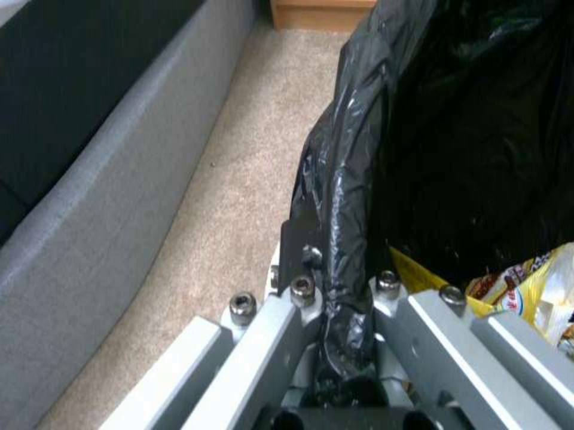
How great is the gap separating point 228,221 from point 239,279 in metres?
0.10

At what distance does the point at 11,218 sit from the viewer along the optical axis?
350 millimetres

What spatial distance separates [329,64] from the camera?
722 millimetres

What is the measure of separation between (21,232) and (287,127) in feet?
1.53

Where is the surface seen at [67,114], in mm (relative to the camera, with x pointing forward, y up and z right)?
(387, 102, -295)

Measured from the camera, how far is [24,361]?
374 millimetres

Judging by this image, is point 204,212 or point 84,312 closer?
point 84,312

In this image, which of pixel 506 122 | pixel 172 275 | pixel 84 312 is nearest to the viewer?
pixel 506 122

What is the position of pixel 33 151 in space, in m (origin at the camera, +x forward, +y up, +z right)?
(0.359, 0.060, -0.317)

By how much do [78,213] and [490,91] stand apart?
45.3 cm

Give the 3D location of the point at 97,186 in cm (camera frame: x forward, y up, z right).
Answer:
(40.3, 3.1, -26.4)

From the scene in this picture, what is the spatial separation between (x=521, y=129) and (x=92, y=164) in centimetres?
47.4

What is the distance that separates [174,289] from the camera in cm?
49.7

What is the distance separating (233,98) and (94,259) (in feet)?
1.46

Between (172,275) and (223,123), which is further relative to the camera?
(223,123)

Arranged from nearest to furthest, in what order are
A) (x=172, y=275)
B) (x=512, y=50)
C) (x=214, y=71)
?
(x=512, y=50) < (x=172, y=275) < (x=214, y=71)

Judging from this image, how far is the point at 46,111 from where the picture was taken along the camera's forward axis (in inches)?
14.32

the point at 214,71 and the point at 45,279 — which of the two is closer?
the point at 45,279

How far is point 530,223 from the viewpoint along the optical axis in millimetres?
194

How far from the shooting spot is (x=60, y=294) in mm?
386

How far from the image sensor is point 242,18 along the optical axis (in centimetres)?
79.4

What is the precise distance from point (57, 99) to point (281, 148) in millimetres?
374

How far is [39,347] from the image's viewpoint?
0.38m
